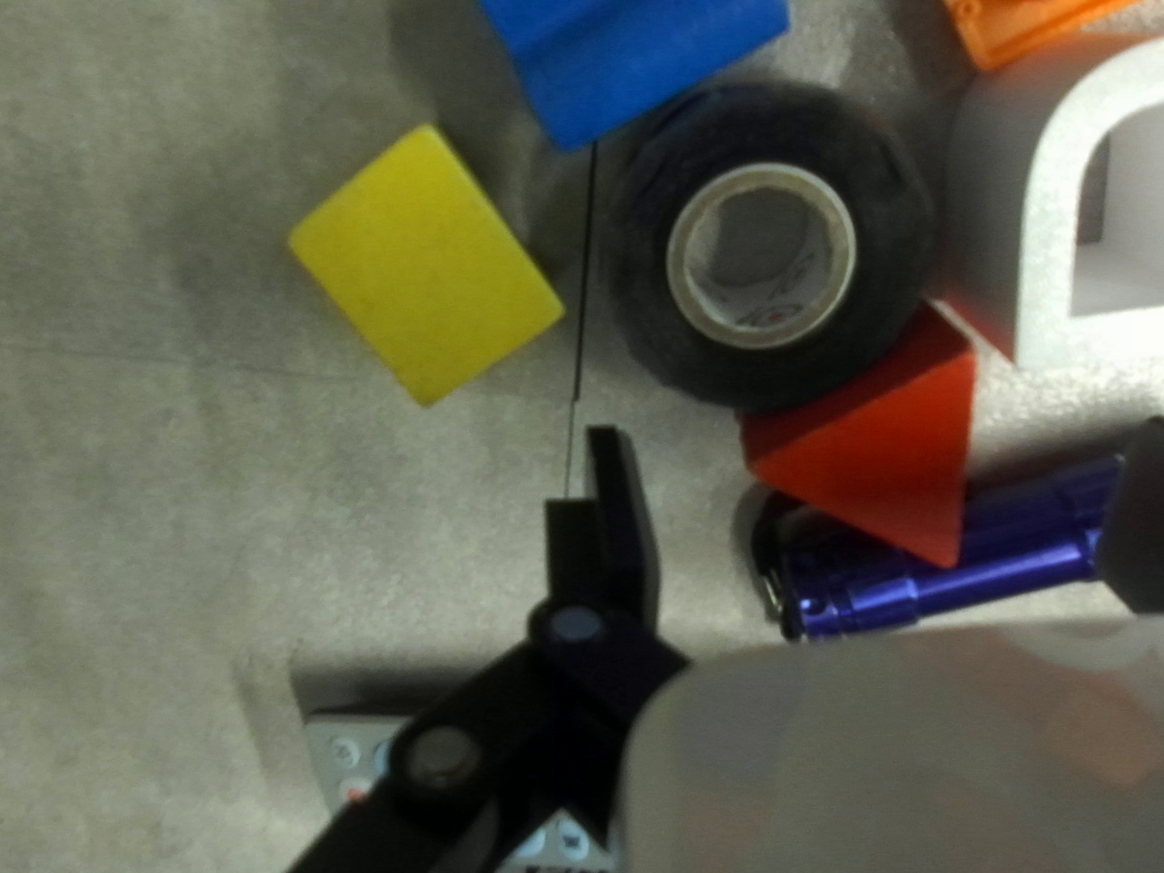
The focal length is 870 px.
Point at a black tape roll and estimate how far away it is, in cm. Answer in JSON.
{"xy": [892, 242], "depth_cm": 14.3}
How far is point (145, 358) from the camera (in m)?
0.20
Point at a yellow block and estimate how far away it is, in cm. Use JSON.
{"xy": [427, 268], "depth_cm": 15.1}
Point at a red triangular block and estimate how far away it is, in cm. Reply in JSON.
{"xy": [887, 444], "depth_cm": 14.9}
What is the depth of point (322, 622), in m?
0.23
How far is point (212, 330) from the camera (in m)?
0.19
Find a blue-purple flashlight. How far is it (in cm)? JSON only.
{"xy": [999, 550], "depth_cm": 17.8}
